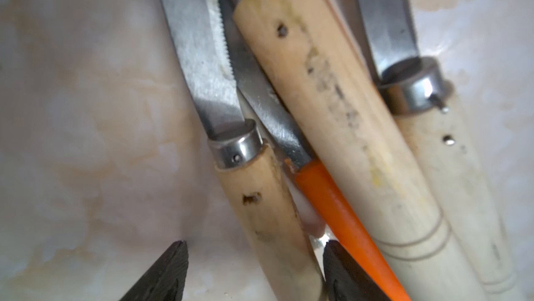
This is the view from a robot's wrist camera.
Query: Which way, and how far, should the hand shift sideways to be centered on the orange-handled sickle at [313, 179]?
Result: 2.2cm to the right
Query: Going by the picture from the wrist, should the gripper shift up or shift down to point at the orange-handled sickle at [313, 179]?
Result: up
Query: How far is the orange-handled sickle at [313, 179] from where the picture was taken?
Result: about 7.4cm
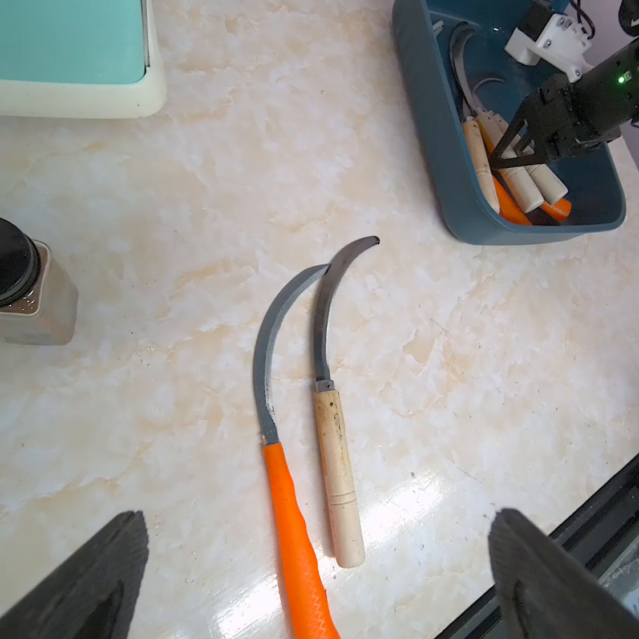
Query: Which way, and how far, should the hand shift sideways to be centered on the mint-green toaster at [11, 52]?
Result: 20.1cm to the left
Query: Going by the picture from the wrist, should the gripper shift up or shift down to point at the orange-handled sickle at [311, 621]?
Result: down
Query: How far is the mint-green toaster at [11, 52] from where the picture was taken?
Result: about 25.4cm
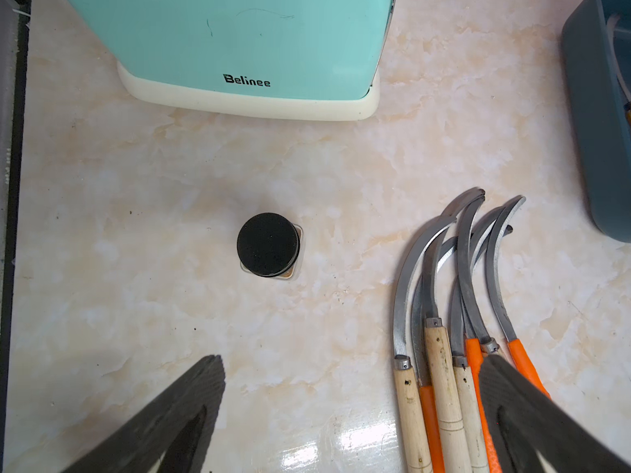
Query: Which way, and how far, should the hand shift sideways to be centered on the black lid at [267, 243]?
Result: 5.6cm to the left
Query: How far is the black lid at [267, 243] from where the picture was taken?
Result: about 19.2cm
